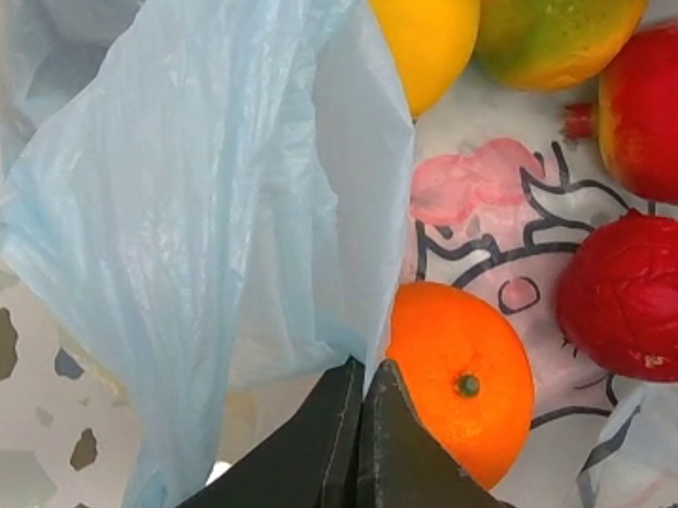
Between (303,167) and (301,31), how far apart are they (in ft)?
0.071

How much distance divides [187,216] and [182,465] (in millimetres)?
43

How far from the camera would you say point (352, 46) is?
127 millimetres

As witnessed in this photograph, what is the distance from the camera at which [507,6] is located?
0.261 meters

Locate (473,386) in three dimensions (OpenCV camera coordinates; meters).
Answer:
(0.041, 0.040, 0.222)

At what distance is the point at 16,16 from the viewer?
0.227 metres

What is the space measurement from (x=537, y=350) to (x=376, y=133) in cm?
20.3

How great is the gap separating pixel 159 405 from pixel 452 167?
200 millimetres

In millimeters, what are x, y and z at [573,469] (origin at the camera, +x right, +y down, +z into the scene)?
(100, 92, 308)

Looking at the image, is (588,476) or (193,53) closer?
(193,53)

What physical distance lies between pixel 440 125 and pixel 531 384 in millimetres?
116

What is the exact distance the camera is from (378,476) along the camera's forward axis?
90 millimetres

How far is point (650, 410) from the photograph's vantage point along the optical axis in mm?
299

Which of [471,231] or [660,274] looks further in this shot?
[471,231]

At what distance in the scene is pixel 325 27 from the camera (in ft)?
0.401

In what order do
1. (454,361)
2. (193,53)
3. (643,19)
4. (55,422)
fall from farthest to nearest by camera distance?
(643,19) → (55,422) → (454,361) → (193,53)

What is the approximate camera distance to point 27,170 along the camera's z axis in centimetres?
12.1

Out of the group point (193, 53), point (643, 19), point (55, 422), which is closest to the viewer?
point (193, 53)

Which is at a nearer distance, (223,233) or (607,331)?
(223,233)

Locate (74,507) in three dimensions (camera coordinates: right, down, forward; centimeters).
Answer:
(-8.7, 8.3, 25.1)

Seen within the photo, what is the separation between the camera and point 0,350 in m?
0.248

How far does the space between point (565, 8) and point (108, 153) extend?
19.5cm

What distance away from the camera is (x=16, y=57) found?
0.230m
